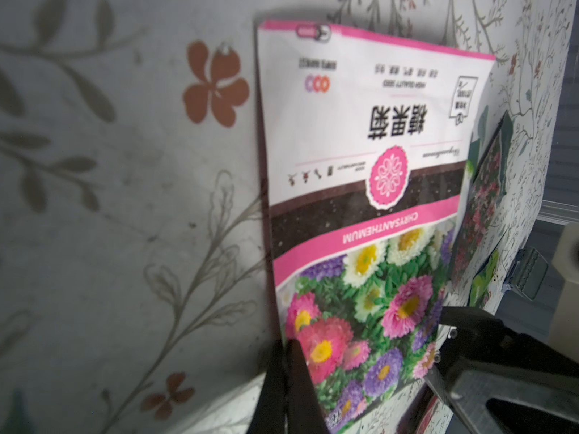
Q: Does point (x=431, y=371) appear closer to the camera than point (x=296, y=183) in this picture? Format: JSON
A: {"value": false}
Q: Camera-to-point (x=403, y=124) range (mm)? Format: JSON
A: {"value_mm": 95}
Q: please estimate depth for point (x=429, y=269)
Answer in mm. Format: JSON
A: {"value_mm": 138}
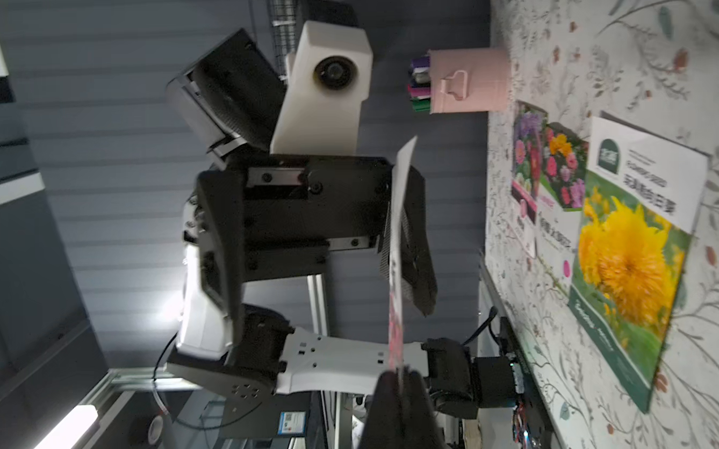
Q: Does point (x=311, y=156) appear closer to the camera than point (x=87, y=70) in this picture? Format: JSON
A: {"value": true}
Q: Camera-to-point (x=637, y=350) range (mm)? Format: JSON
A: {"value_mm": 238}
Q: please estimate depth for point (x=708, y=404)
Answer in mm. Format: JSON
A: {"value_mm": 179}
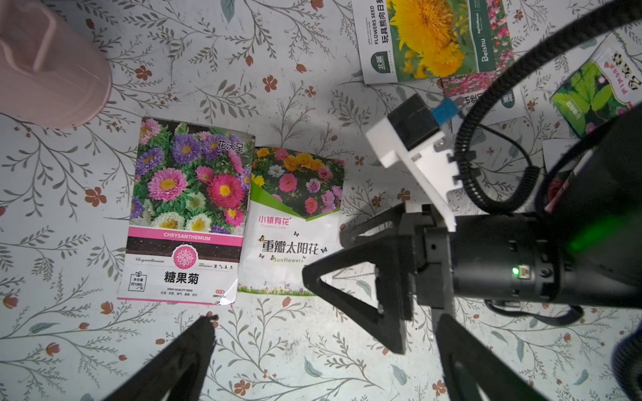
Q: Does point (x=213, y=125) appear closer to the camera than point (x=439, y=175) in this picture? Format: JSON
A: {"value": false}
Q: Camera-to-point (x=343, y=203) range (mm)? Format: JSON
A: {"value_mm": 262}
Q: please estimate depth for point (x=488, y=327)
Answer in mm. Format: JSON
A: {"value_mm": 291}
